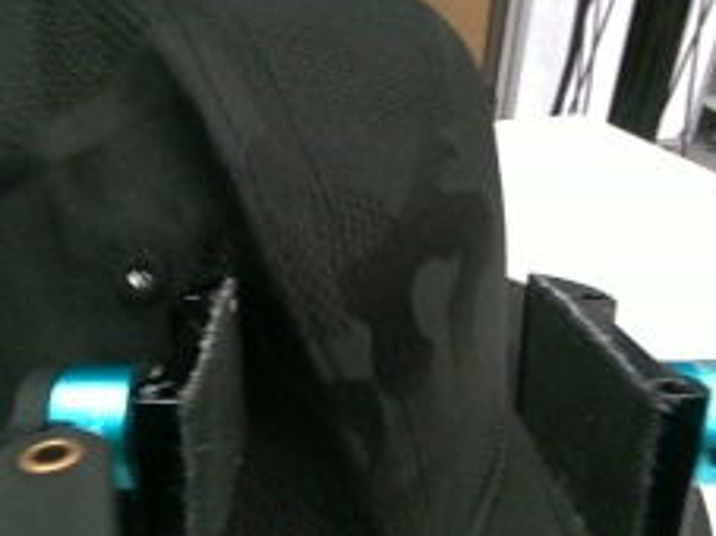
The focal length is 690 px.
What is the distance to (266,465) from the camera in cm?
11.1

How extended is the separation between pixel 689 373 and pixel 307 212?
0.067 meters

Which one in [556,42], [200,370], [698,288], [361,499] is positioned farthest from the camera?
[556,42]

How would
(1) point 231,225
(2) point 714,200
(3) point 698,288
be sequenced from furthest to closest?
(2) point 714,200 > (3) point 698,288 > (1) point 231,225

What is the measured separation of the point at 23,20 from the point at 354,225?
0.242 ft

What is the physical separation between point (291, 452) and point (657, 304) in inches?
14.05

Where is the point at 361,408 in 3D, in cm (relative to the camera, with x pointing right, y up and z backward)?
(0.0, -2.6, -12.7)

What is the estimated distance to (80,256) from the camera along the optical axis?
11.7cm

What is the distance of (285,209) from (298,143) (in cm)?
1.3

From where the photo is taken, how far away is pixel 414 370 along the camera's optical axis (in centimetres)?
13.6

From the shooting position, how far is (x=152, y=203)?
0.124 metres

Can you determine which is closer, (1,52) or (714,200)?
(1,52)

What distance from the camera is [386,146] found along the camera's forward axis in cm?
13.6

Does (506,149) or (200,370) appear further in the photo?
(506,149)

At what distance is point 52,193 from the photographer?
4.88 inches

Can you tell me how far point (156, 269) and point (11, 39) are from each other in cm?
5.9

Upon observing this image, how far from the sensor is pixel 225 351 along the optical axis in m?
0.092

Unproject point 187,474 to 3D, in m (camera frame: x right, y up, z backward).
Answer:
(-0.019, -0.023, -0.075)

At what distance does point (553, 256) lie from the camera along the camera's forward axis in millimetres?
466

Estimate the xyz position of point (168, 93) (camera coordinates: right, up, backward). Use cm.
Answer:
(-3.4, 3.1, -12.2)

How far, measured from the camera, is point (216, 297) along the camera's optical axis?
95 millimetres

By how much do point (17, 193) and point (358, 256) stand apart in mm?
65

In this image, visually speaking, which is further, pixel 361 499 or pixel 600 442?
pixel 361 499
